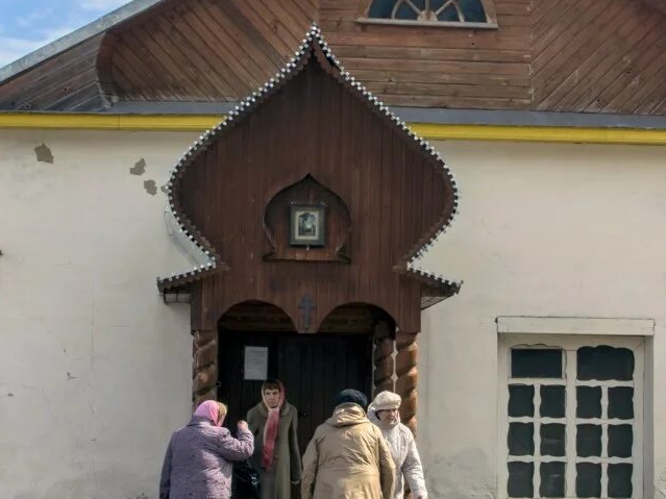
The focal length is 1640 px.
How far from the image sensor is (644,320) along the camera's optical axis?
14.1 m

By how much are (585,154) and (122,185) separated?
398 centimetres

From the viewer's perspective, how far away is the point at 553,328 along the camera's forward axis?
1403 centimetres

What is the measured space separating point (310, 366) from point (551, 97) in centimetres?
320

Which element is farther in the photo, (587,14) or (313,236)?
(587,14)

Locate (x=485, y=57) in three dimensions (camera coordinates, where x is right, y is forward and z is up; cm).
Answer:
(135, 1449, 170)

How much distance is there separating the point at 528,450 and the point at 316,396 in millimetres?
1940

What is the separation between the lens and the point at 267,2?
14.4 metres

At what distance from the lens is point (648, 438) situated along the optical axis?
1415 centimetres

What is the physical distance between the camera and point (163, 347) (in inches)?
542

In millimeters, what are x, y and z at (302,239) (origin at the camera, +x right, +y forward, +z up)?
(-228, 12360, 79)

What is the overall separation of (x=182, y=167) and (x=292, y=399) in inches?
105

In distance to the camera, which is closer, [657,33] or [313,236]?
[313,236]

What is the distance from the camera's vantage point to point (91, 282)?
1375cm

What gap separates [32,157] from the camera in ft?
45.2

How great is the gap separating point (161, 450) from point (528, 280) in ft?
11.3

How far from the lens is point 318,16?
14.4 meters

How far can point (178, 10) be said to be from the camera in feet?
46.8

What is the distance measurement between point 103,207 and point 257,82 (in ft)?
5.74

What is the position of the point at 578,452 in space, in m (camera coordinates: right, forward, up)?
(2.14, 14.28, -1.77)

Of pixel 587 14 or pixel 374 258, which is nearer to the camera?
pixel 374 258
